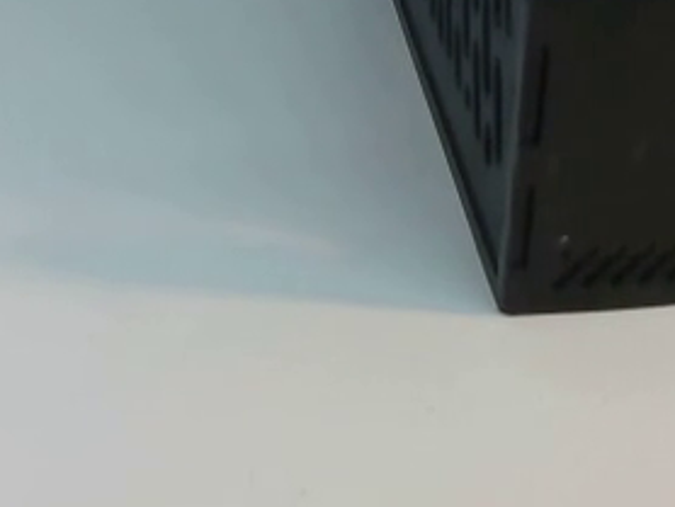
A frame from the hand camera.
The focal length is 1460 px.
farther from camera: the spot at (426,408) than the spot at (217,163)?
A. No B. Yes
A.
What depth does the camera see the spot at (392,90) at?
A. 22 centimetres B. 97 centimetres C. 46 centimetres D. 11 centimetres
C.
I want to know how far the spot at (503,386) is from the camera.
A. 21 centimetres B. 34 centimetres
B.
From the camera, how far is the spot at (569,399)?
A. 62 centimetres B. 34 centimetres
B.
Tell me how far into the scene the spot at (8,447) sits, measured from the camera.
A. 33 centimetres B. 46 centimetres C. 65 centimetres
A.
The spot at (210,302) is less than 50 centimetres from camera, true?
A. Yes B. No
A.
